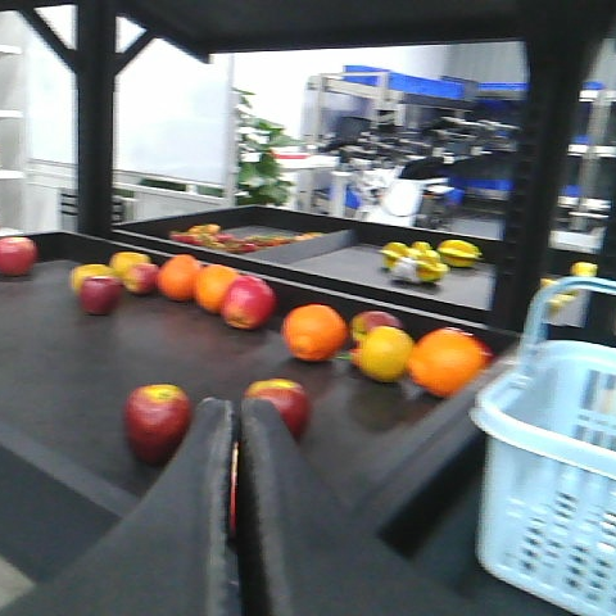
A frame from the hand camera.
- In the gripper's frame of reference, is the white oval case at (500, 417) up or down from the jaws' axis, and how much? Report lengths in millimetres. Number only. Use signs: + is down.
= can't see any white oval case
